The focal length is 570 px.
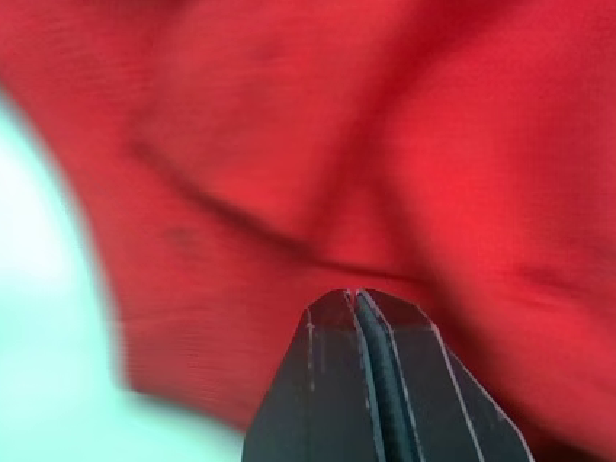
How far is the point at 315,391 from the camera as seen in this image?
6.5cm

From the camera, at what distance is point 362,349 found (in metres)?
0.072

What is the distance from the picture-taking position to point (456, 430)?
0.062 meters

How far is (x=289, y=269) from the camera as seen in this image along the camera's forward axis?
10.2 cm

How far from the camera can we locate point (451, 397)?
6.6 centimetres

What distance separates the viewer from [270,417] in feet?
0.218

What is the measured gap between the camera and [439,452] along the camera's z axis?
2.35 inches

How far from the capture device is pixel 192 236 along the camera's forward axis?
10.5cm

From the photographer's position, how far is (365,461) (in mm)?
58
